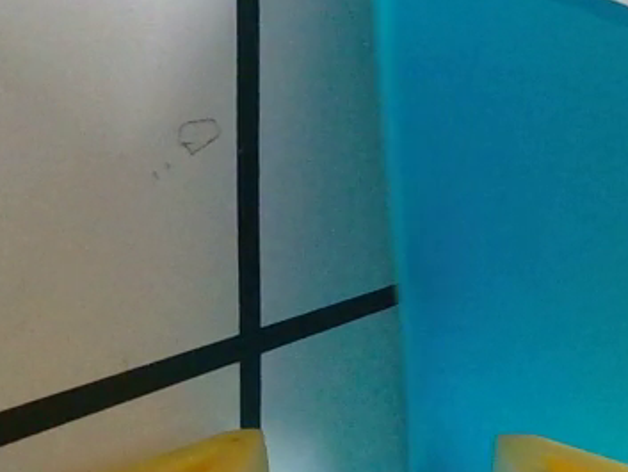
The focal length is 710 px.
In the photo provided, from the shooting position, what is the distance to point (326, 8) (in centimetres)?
10.3

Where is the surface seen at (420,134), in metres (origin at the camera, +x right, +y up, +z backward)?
(0.017, 0.016, -0.111)

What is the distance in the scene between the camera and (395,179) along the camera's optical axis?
0.117m

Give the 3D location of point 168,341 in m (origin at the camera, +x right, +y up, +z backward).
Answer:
(-0.018, -0.013, -0.092)

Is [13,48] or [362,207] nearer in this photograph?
[13,48]

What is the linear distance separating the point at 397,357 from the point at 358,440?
1.6cm

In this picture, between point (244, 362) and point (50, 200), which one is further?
point (244, 362)

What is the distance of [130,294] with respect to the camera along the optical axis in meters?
0.087

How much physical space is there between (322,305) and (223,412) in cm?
2.3

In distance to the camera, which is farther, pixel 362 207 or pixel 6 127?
pixel 362 207

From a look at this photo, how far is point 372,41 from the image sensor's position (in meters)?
0.111

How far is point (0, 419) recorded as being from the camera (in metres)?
0.078

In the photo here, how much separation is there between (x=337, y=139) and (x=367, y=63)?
1.4 cm

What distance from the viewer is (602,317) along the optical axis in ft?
0.363

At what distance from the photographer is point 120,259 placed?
0.085 meters

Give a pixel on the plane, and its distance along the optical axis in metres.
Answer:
(584, 243), 0.108 metres

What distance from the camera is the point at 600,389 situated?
113mm

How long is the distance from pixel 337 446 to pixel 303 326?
0.025 meters
